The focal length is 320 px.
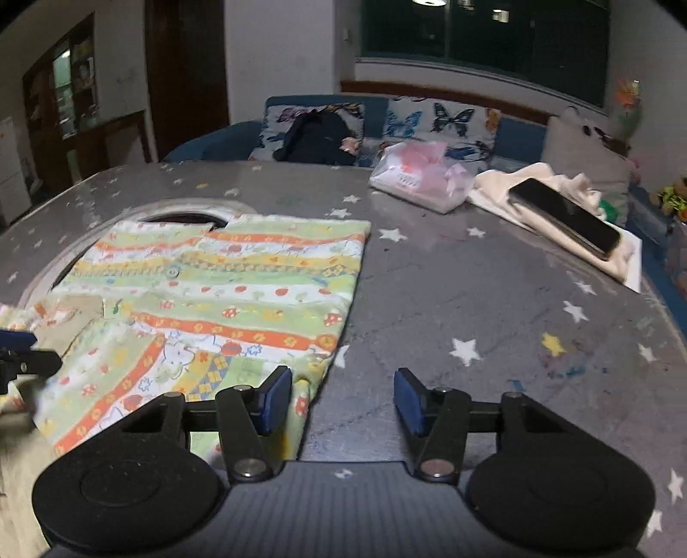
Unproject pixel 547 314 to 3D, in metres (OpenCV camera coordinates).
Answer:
(0.167, 0.014, 0.224)

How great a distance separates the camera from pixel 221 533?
0.037 m

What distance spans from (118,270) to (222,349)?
188mm

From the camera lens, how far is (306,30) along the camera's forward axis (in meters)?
1.438

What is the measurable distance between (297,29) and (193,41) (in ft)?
3.548

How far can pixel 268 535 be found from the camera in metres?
0.038

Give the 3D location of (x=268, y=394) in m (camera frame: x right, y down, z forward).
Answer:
(-0.026, 0.033, 0.103)

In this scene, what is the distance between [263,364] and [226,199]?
0.982 feet

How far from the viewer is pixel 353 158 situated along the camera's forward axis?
51.08 inches

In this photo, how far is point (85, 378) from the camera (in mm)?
152

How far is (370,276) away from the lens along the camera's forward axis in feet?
0.852

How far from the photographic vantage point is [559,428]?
0.065 meters

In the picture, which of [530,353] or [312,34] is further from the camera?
[312,34]

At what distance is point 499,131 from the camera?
1.394 m

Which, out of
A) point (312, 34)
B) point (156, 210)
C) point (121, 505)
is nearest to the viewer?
point (121, 505)

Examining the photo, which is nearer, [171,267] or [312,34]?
[171,267]

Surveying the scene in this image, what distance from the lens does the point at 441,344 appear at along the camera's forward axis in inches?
7.93

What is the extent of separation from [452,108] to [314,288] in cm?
160.5

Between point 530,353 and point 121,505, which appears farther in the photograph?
point 530,353

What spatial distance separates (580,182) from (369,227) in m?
0.318

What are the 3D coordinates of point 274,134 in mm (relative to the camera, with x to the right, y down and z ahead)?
(-395, -921, 1610)

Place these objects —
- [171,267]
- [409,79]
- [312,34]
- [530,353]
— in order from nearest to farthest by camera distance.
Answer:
[530,353] → [171,267] → [312,34] → [409,79]

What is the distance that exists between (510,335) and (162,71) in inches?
117.75
